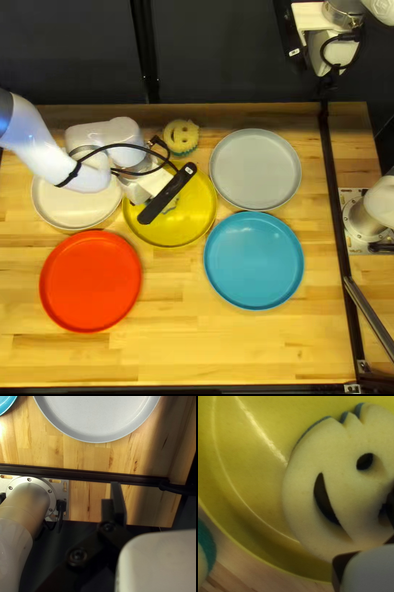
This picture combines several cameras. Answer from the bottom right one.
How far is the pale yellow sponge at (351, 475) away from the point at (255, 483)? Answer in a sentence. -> As the crow flies, the pale yellow sponge at (351, 475) to the point at (255, 483) is 7.8 centimeters.
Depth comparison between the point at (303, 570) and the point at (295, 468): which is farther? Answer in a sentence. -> Of the pair the point at (303, 570) and the point at (295, 468), the one farther out is the point at (303, 570).
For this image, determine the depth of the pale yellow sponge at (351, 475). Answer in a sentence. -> The camera sees the pale yellow sponge at (351, 475) at a depth of 14.9 centimeters.
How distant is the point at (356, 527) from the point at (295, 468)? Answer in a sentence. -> The point at (295, 468) and the point at (356, 527) are 5.7 centimeters apart.
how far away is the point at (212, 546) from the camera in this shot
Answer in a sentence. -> Judging by eye, the point at (212, 546) is 21.6 centimeters from the camera.
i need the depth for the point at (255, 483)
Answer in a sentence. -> The depth of the point at (255, 483) is 19.1 centimeters.
